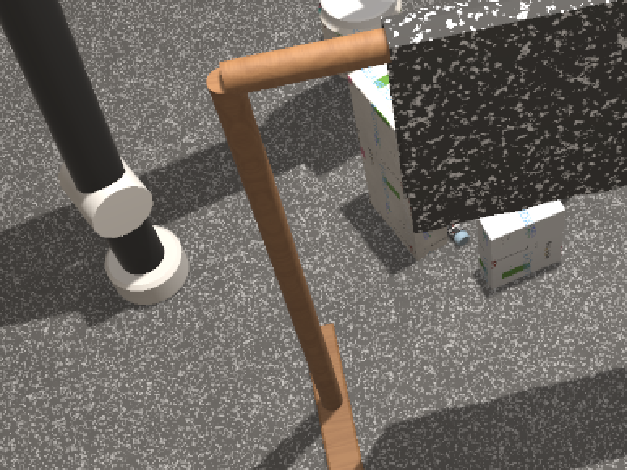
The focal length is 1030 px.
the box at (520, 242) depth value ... 0.93 m
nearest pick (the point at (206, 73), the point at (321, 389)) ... the point at (321, 389)
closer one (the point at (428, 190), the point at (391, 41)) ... the point at (391, 41)
